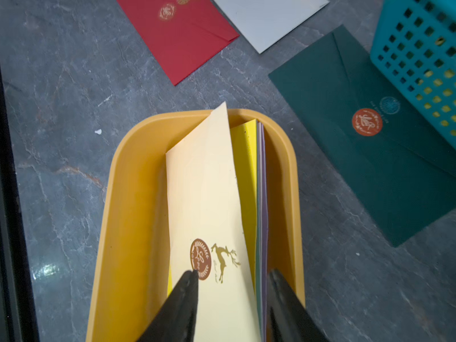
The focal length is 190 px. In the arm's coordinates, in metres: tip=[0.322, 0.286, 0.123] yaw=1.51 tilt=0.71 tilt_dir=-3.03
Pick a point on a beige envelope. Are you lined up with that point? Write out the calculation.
Beige envelope: at (205, 226)
Going straight down, the gripper lands at: (242, 260)
Gap right in the picture ≈ -0.034 m
Gap up in the picture ≈ 0.022 m
Picture right, in the arm's axes = (cos(yaw), sin(yaw)) = (cos(1.51), sin(1.51)) = (0.061, 0.998)
Picture up, in the arm's axes = (-sin(yaw), cos(yaw)) = (-0.998, 0.061)
Move = gap right · picture right + gap up · picture up = -0.034 · (0.061, 0.998) + 0.022 · (-0.998, 0.061) = (-0.024, -0.033) m
New position = tip + move = (0.322, 0.286) + (-0.024, -0.033) = (0.298, 0.253) m
Distance to move = √((-0.024)² + (-0.033)²) = 0.041 m
Lined up (within 0.02 m)? 0.041 ≥ 0.02, so no
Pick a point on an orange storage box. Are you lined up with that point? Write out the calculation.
Orange storage box: at (131, 272)
Going straight down, the gripper lands at: (242, 260)
Gap right in the picture ≈ -0.112 m
Gap up in the picture ≈ -0.021 m
Picture right, in the arm's axes = (cos(yaw), sin(yaw)) = (cos(1.51), sin(1.51)) = (0.061, 0.998)
Picture up, in the arm's axes = (-sin(yaw), cos(yaw)) = (-0.998, 0.061)
Move = gap right · picture right + gap up · picture up = -0.112 · (0.061, 0.998) + (-0.021) · (-0.998, 0.061) = (0.014, -0.113) m
New position = tip + move = (0.322, 0.286) + (0.014, -0.113) = (0.336, 0.173) m
Distance to move = √(0.014² + (-0.113)²) = 0.114 m
Lined up (within 0.02 m)? 0.114 ≥ 0.02, so no
